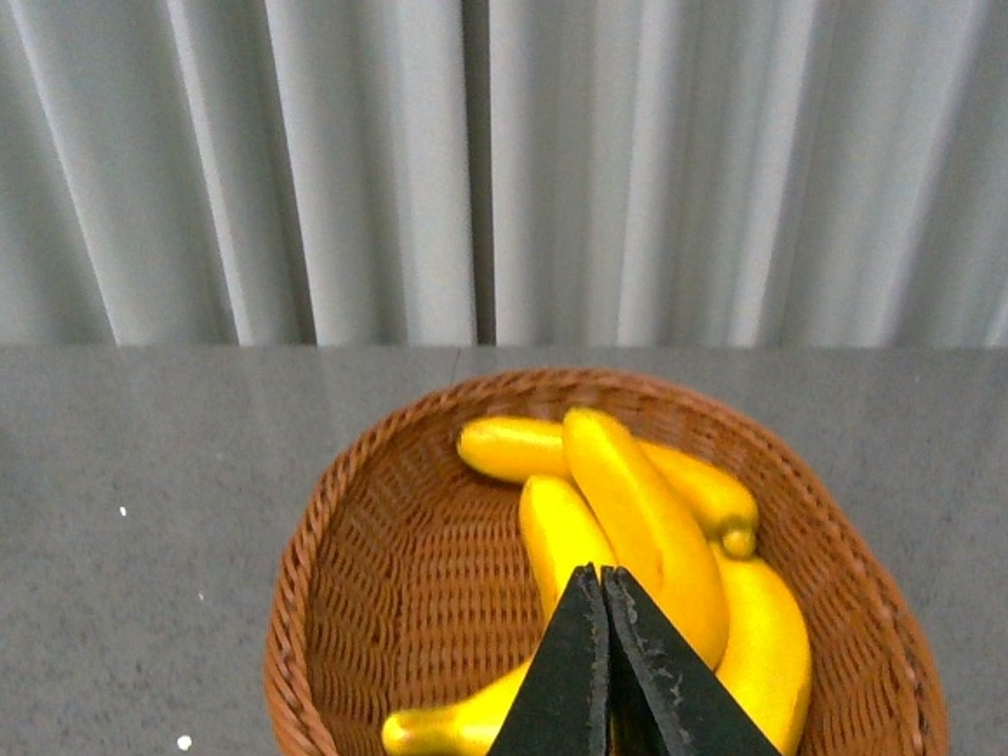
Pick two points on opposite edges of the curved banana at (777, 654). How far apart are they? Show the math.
Physical size ≈ 3.5 cm
Endpoints: (725, 654), (810, 654)
Size in the image = 810 - 725 = 85 px
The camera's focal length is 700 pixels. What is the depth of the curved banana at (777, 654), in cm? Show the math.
Depth = focal length · physical size / size in the image = 700 · 3.5 / 85 = 28.8 cm
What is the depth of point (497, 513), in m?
0.42
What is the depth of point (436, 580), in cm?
37.3
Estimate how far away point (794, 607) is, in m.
0.31
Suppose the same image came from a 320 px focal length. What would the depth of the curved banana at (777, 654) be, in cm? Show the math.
Depth = focal length · physical size / size in the image = 320 · 3.5 / 85 = 13.2 cm
